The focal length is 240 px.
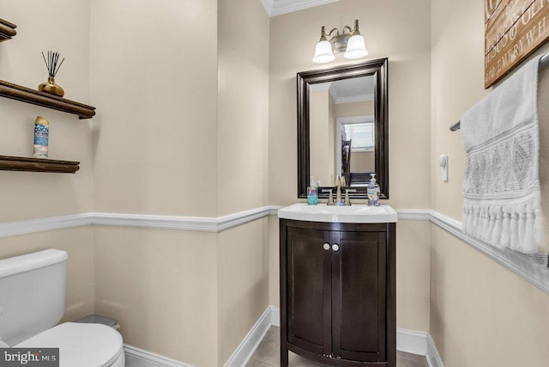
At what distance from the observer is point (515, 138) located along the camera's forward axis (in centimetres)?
62

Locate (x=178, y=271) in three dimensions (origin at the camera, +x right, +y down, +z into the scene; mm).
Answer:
(-563, 515, 1441)

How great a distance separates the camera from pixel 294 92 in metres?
1.98

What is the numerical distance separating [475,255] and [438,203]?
546 mm

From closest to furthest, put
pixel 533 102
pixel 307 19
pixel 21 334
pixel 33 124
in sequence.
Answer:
1. pixel 533 102
2. pixel 21 334
3. pixel 33 124
4. pixel 307 19

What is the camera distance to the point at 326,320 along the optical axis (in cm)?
140

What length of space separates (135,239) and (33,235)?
51 centimetres

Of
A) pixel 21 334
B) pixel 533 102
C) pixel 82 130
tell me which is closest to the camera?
pixel 533 102

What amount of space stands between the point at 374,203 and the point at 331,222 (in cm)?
51

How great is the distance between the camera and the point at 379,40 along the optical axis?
1772 mm

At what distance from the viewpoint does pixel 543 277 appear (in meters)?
0.60

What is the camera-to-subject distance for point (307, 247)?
144 centimetres

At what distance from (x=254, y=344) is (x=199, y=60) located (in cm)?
190

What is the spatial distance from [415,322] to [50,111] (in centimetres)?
274

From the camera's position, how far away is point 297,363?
161cm

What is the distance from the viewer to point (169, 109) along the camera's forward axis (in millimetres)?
1459

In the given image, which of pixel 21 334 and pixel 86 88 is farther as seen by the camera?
pixel 86 88

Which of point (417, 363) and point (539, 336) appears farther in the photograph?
point (417, 363)

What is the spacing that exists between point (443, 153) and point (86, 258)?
2.36 meters

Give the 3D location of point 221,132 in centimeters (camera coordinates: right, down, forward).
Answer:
(-30, -29, 140)

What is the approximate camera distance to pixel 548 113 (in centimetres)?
57

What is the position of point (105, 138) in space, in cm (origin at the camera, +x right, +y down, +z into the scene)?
(-113, -30, 164)

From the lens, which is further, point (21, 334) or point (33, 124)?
point (33, 124)
